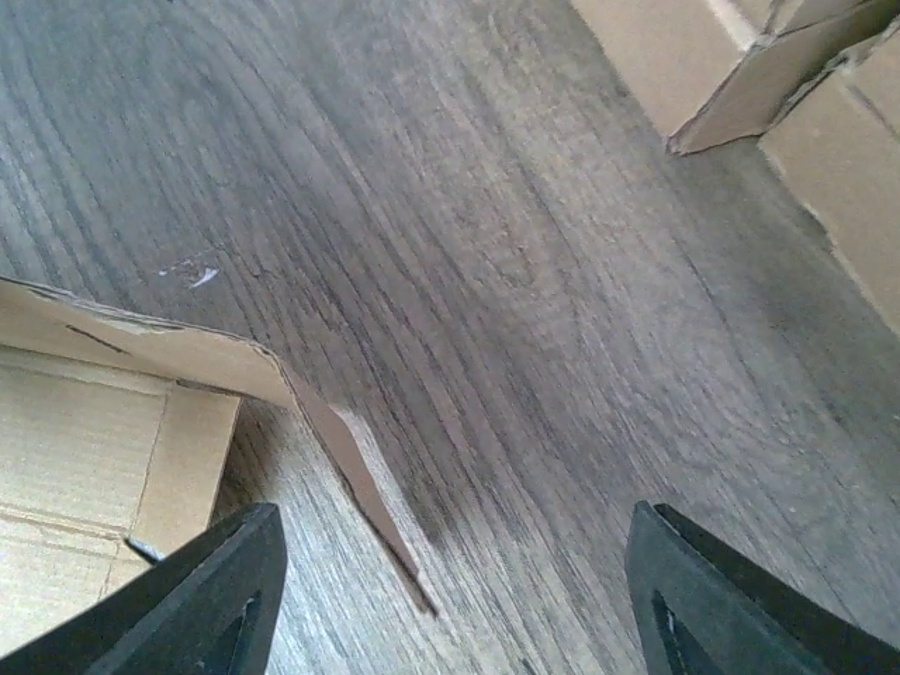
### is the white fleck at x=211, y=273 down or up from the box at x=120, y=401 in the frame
Up

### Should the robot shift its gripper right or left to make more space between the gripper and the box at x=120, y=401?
Right

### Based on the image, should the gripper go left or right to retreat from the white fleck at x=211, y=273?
Right

